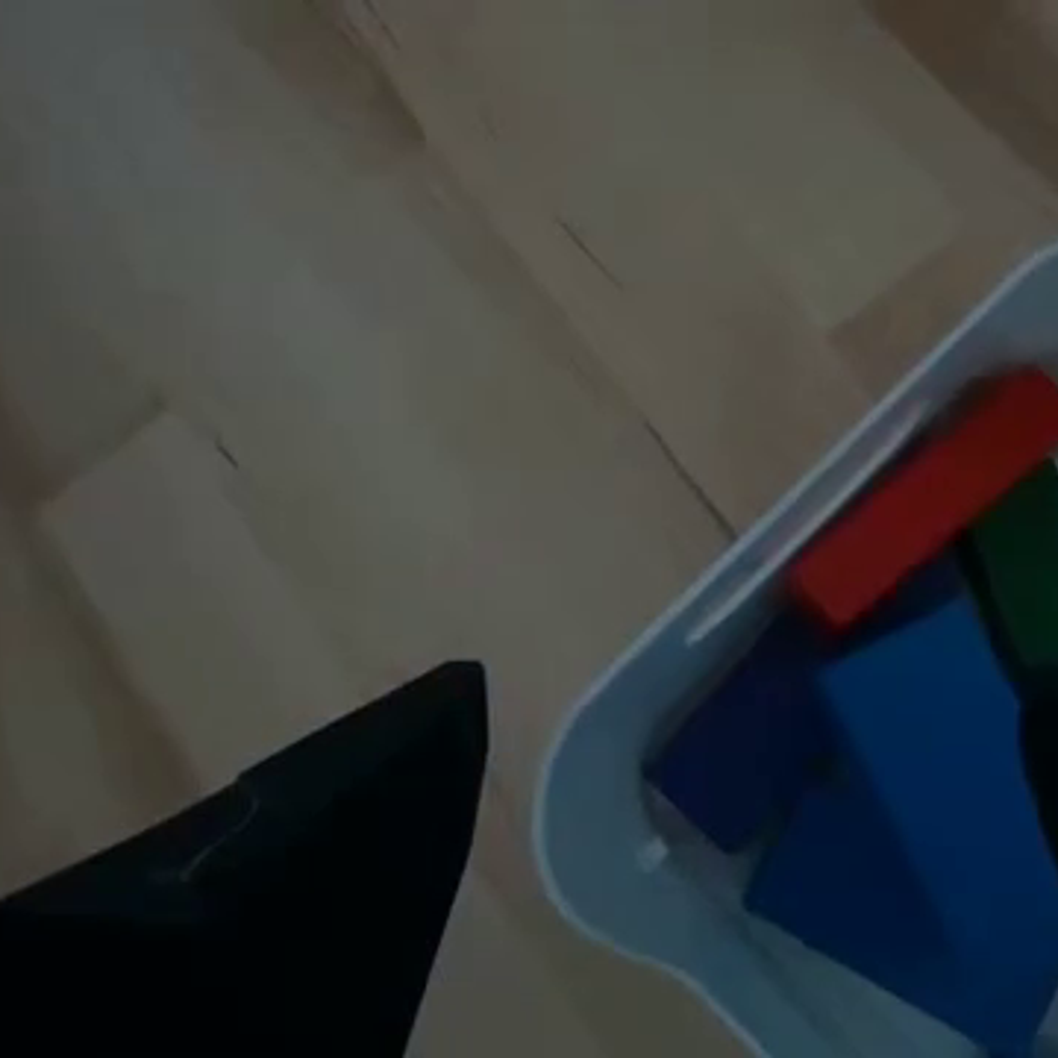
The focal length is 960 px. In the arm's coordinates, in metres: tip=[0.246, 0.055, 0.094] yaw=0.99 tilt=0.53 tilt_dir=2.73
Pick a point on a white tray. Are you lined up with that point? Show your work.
White tray: pixel (601, 706)
Going straight down, the gripper lands at: (762, 691)
Offset right in the picture ≈ -0.024 m
Offset up in the picture ≈ -0.001 m
Picture right, in the arm's axes = (cos(yaw), sin(yaw)) = (cos(0.99), sin(0.99)) = (0.549, 0.836)
Picture up, in the arm's axes = (-sin(yaw), cos(yaw)) = (-0.836, 0.549)
Move = offset right × picture right + offset up × picture up = -0.024 × (0.549, 0.836) + (-0.001) × (-0.836, 0.549) = (-0.012, -0.021) m
New position = tip + move = (0.246, 0.055) + (-0.012, -0.021) = (0.234, 0.034) m
Length of the move = √((-0.012)² + (-0.021)²) = 0.024 m
Lined up (within 0.02 m)? 0.024 ≥ 0.02, so no
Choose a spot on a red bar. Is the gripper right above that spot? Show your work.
Red bar: pixel (933, 492)
Going straight down, the gripper lands at: (762, 691)
Offset right in the picture ≈ 0.031 m
Offset up in the picture ≈ 0.036 m
Picture right, in the arm's axes = (cos(yaw), sin(yaw)) = (cos(0.99), sin(0.99)) = (0.549, 0.836)
Picture up, in the arm's axes = (-sin(yaw), cos(yaw)) = (-0.836, 0.549)
Move = offset right × picture right + offset up × picture up = 0.031 × (0.549, 0.836) + 0.036 × (-0.836, 0.549) = (-0.013, 0.046) m
New position = tip + move = (0.246, 0.055) + (-0.013, 0.046) = (0.233, 0.101) m
Length of the move = √((-0.013)² + 0.046²) = 0.048 m
Lined up (within 0.02 m)? 0.048 ≥ 0.02, so no
